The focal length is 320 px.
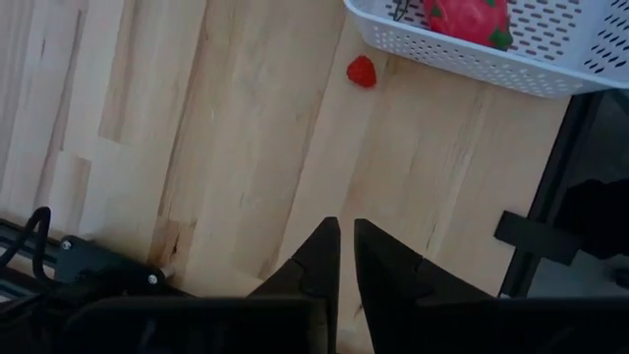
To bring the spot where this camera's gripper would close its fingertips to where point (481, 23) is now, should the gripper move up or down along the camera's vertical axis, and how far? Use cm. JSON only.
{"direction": "up", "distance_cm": 13.0}

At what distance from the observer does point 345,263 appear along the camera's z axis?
30.2cm

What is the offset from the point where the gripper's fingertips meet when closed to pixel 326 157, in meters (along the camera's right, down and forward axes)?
(-0.001, -0.040, 0.189)

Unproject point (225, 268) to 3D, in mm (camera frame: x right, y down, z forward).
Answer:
(-94, 91, 326)

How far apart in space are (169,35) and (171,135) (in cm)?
10.0

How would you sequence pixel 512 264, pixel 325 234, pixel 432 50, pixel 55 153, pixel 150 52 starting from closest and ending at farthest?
pixel 325 234
pixel 432 50
pixel 512 264
pixel 150 52
pixel 55 153

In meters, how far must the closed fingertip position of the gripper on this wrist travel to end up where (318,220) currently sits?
0.20

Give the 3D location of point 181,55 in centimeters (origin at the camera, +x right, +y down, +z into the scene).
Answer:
(-13.7, -12.6, 31.9)

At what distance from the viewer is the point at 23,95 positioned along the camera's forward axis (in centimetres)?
36.0

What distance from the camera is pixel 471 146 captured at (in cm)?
27.4

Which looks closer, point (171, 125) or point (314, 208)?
point (314, 208)

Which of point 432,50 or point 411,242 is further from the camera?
point 411,242

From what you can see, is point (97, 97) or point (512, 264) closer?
point (512, 264)

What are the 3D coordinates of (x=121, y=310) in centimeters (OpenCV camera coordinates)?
(-2.2, 1.4, 3.5)

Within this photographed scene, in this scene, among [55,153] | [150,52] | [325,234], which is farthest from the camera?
[55,153]

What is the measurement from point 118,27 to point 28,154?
0.18 metres

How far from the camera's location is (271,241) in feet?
1.03

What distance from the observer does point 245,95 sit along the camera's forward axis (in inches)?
12.18

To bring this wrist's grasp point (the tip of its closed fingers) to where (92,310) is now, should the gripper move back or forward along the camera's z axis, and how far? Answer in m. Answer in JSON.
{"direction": "back", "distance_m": 0.075}

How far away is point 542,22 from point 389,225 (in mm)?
209

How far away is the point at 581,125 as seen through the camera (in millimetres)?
256

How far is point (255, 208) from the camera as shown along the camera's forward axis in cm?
31.6

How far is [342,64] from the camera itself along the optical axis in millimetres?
290

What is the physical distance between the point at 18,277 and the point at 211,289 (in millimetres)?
231

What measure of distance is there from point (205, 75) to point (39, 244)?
238 mm

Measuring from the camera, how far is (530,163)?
10.47 inches
